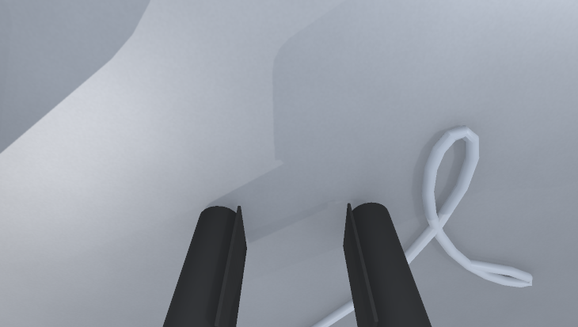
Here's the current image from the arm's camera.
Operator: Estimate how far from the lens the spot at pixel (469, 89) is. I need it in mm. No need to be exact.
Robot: Roughly 77 millimeters from the viewpoint.
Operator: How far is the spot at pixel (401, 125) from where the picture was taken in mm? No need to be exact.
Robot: 82 millimeters or so.
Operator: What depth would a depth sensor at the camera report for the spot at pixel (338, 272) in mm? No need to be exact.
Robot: 114 millimeters.
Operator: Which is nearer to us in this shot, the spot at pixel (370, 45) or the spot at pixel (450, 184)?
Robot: Closer: the spot at pixel (370, 45)
